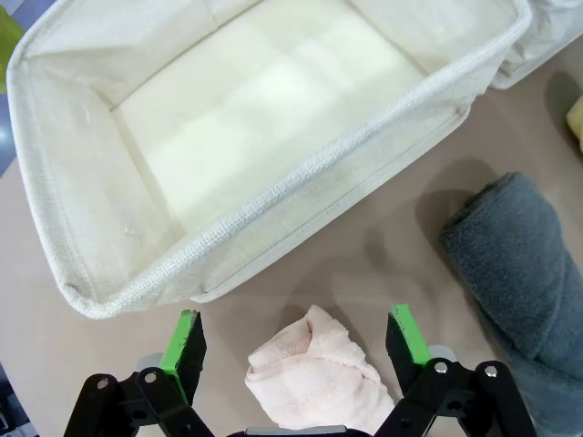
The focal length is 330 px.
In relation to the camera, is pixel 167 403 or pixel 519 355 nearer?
pixel 167 403

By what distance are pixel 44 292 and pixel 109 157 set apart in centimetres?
18.8

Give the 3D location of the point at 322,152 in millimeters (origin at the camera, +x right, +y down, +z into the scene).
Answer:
(11, -26, 118)

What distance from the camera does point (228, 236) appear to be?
0.122 m

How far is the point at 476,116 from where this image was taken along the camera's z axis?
0.235 metres

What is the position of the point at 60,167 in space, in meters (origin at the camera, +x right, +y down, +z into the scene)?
(-0.129, -0.031, 0.152)

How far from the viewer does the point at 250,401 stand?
238 millimetres

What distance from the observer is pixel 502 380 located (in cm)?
7.9

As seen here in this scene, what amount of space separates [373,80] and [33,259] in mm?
383

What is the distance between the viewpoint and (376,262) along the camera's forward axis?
9.31 inches

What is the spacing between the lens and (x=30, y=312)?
0.276m

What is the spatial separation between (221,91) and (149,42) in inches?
3.07

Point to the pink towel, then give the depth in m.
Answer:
[315,373], 0.170 m

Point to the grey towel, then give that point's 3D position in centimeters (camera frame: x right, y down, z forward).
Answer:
(519, 265), at (13.4, 2.4, 16.0)

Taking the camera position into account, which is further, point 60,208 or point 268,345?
point 268,345

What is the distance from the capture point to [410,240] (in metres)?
0.234

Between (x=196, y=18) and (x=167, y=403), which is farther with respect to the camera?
(x=196, y=18)

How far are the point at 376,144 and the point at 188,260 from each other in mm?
94

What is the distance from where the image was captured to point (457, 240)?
18.7cm
